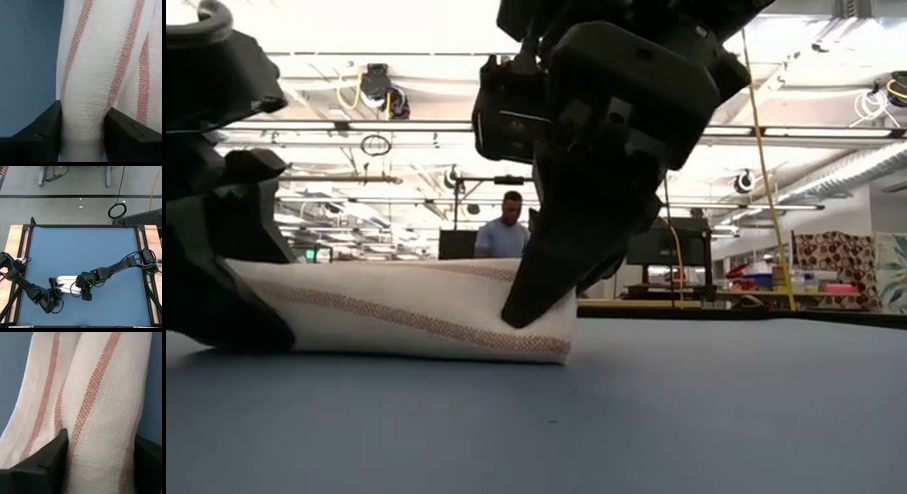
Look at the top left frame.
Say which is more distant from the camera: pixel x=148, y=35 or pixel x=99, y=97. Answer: Pixel x=148, y=35
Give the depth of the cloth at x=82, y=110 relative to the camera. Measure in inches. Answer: 3.2 inches
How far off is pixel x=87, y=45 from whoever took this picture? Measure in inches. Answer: 3.5 inches
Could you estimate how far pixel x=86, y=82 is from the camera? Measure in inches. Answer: 3.4 inches
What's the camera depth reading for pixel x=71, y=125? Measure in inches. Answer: 3.2 inches
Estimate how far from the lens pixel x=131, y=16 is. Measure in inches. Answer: 3.8 inches
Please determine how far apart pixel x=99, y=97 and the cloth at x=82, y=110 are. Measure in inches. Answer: 0.5 inches
